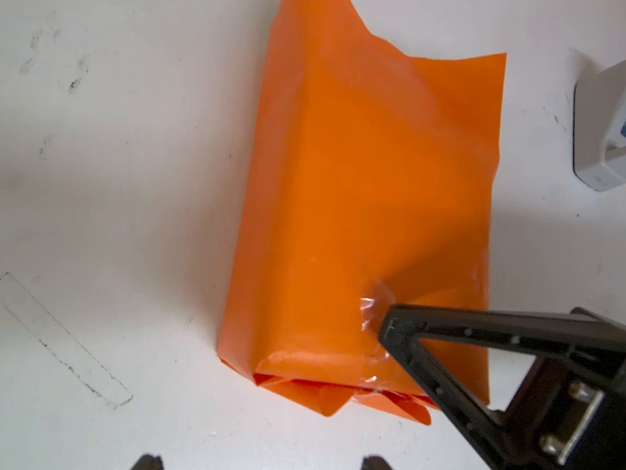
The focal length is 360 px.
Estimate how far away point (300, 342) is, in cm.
17.5
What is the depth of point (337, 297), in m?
0.18
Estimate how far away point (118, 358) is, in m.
0.20
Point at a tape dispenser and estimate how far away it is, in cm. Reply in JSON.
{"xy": [600, 133], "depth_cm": 37.2}
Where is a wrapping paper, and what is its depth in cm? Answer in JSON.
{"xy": [357, 200], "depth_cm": 19.8}
